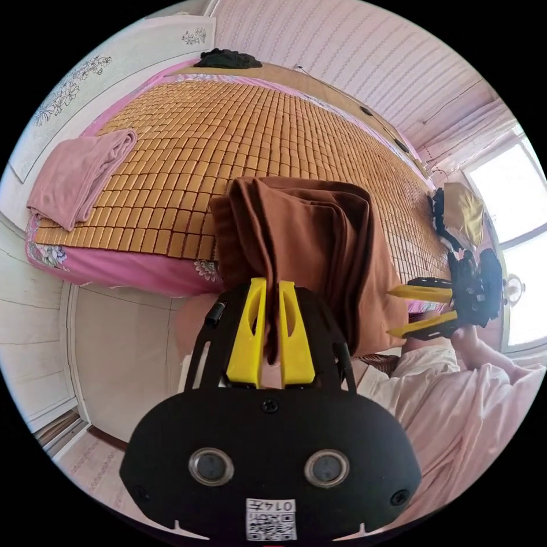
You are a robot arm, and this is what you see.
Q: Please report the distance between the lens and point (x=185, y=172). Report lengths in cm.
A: In this image, the depth of point (x=185, y=172) is roughly 28.1 centimeters.
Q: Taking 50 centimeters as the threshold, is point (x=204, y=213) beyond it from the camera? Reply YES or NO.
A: NO
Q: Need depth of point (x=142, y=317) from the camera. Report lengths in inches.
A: From the lens, point (x=142, y=317) is about 25.8 inches away.
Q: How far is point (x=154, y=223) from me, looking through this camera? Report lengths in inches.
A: From the lens, point (x=154, y=223) is about 9.6 inches away.
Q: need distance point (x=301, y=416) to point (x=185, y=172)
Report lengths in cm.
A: In the real scene, point (x=301, y=416) and point (x=185, y=172) are separated by 40.8 centimeters, point to point.
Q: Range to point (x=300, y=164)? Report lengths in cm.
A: The distance between the lens and point (x=300, y=164) is 37.9 centimeters.
